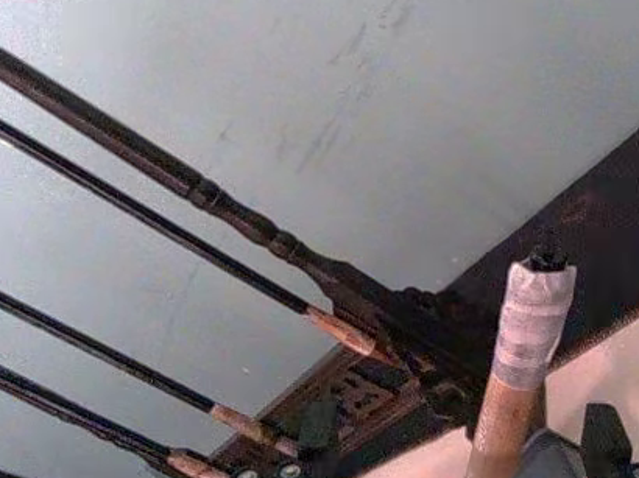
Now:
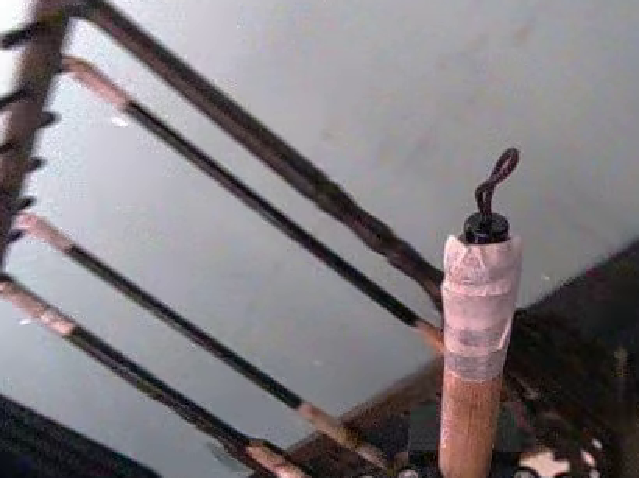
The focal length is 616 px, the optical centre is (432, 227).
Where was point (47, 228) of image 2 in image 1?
out of view
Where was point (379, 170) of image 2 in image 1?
[281, 170]
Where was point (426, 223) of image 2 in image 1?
[332, 220]
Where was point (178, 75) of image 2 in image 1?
[33, 86]
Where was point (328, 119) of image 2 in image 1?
[222, 122]
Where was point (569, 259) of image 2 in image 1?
[476, 240]
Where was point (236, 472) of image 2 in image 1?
out of view
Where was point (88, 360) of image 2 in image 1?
[7, 395]
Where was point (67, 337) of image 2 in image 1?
out of view
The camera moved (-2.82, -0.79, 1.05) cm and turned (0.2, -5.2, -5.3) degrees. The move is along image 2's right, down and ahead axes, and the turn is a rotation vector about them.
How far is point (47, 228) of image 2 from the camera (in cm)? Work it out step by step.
In image 1: out of view, so can't triangulate
Estimated depth ≈ 32.4 cm
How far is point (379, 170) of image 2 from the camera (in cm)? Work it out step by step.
In image 1: (281, 170)
Lens distortion: small
With the camera's turn undone = (281, 170) rotated by (-0.2, 5.2, 5.3) degrees = (345, 162)
Shift in x = 345 - 379 = -34 px
Pixels from centre = 345 - 432 = -87 px
Depth = (focal length · move right - pixels from centre · move ahead) / shift = (616 · (-2.82) - (-87) · 1.05) / (-34) = (-1737.12 - (-91.35)) / (-34) = -1645.77 / (-34) = 48.4 cm
